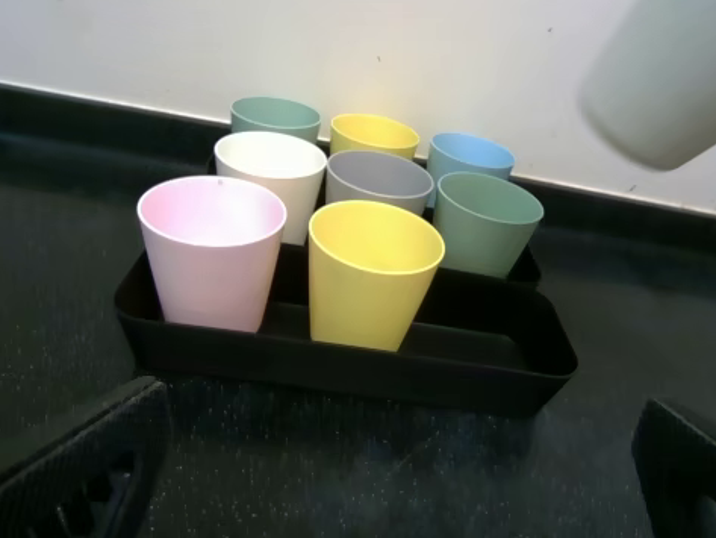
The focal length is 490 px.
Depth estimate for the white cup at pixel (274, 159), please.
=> around 0.362 metres
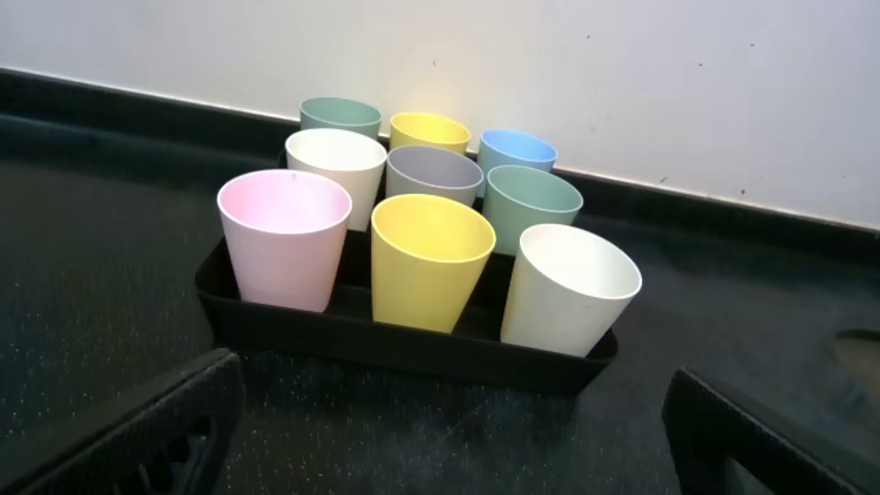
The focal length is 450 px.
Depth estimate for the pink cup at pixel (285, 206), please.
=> around 0.298 metres
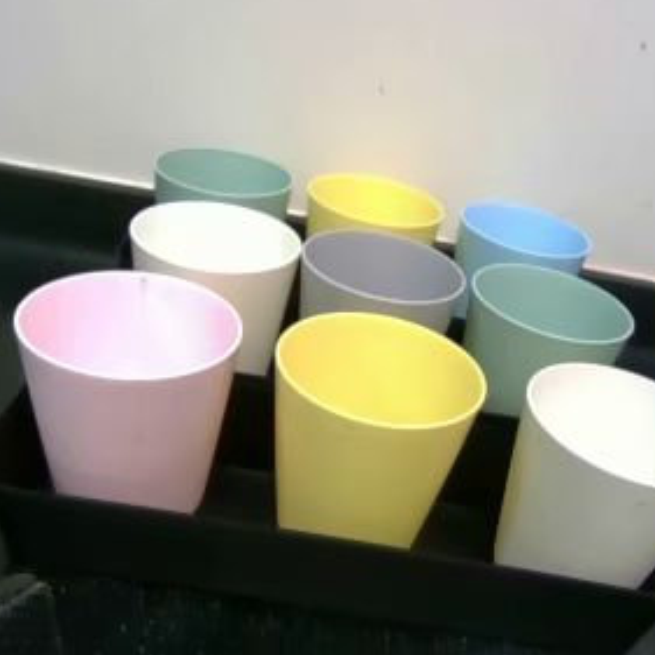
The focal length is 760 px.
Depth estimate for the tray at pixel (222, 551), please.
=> around 0.267 metres
